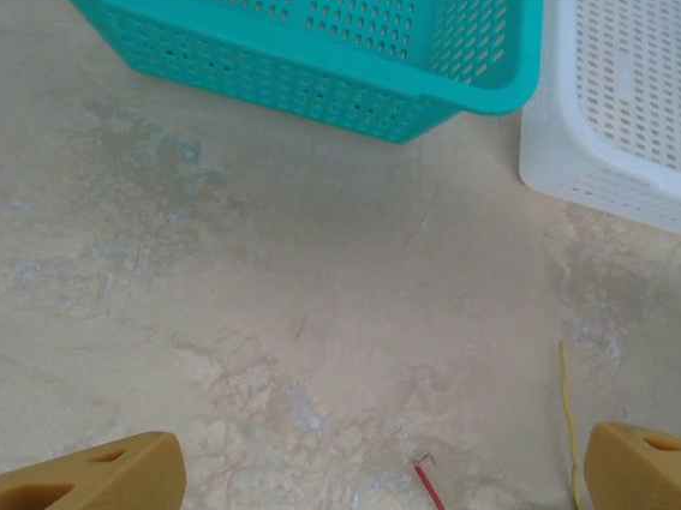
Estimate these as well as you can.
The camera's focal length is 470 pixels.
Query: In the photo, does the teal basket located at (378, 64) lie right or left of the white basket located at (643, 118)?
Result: left
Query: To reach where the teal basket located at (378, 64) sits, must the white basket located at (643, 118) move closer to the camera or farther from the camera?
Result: closer
